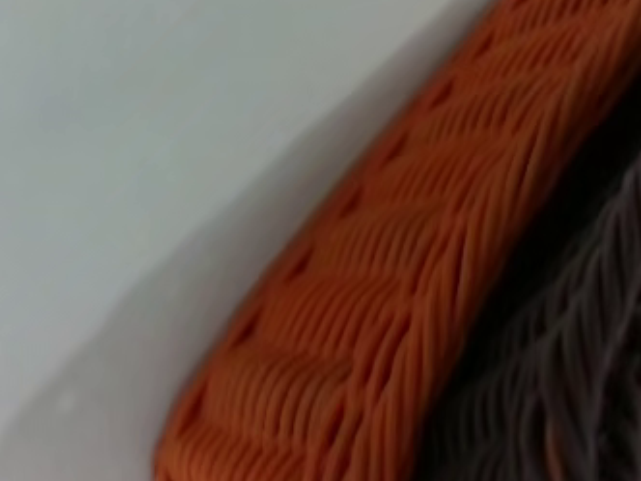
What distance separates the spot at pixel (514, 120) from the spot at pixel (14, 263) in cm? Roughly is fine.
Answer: 12
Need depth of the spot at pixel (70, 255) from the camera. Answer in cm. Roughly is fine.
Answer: 27
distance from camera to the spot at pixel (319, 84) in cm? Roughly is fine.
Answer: 32
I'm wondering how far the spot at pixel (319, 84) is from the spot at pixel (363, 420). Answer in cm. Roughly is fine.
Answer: 11
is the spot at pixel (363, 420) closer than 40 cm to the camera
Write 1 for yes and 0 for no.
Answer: 1
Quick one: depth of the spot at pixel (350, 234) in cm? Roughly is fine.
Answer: 30
